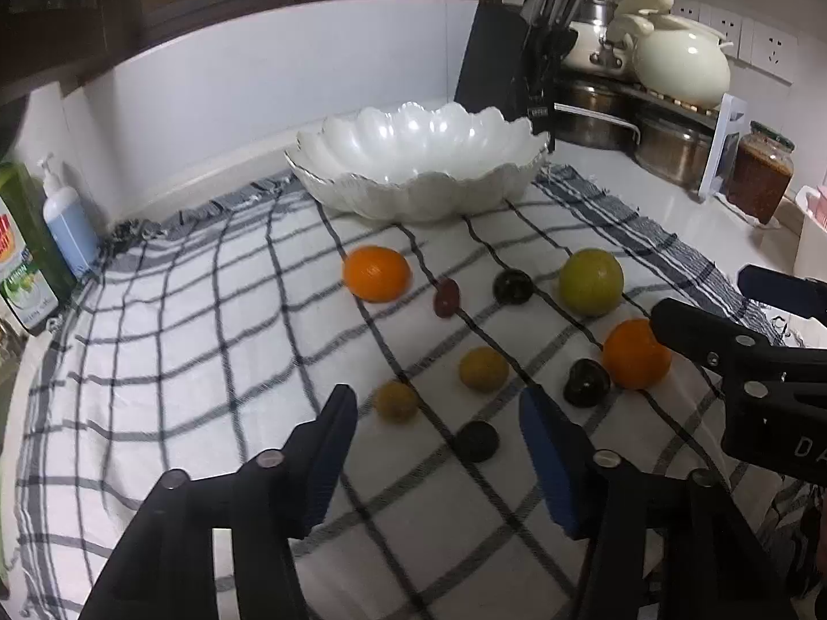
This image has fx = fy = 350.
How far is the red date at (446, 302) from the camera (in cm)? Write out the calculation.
Real size ~ 3.0 cm
Edges: (446, 277), (446, 319)
Size in the image = 319 - 277 = 42 px
Distance from the camera = focal length * real size / size in the image = 350 * 3.0 / 42 = 25.0 cm
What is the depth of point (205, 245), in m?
0.329
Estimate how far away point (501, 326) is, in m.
0.237
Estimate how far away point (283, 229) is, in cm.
33.8
